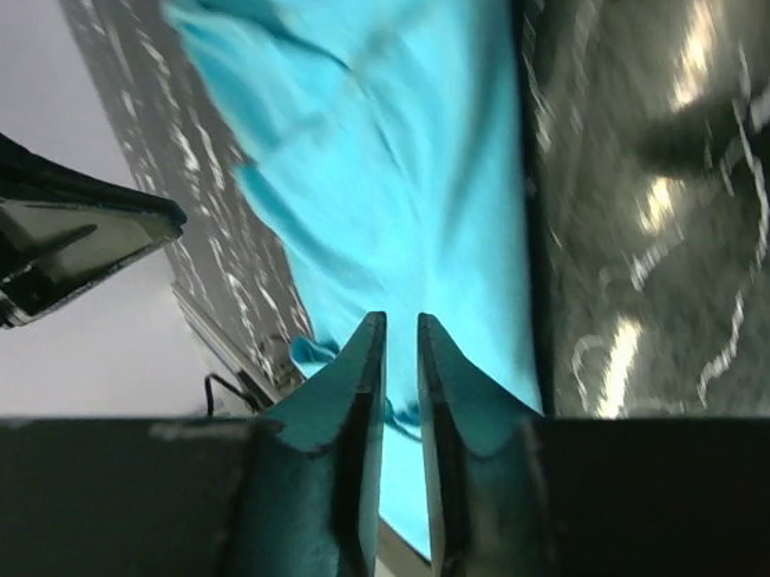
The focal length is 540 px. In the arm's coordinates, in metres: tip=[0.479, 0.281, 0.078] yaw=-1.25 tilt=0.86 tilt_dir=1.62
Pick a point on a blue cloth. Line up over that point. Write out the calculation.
Blue cloth: pixel (356, 65)
Going straight down, the gripper lands at: (548, 224)
Error right in the picture ≈ -0.089 m
Error up in the picture ≈ 0.035 m
Picture right, in the arm's axes = (cos(yaw), sin(yaw)) = (cos(-1.25), sin(-1.25)) = (0.315, -0.949)
Picture up, in the arm's axes = (-sin(yaw), cos(yaw)) = (0.949, 0.315)
Move = error right × picture right + error up × picture up = -0.089 × (0.315, -0.949) + 0.035 × (0.949, 0.315) = (0.005, 0.095) m
Target = tip + move = (0.479, 0.281) + (0.005, 0.095) = (0.484, 0.376) m
Length of the move = √(0.005² + 0.095²) = 0.095 m
Lined up to begin with (within 0.02 m)? 0.095 ≥ 0.02, so no
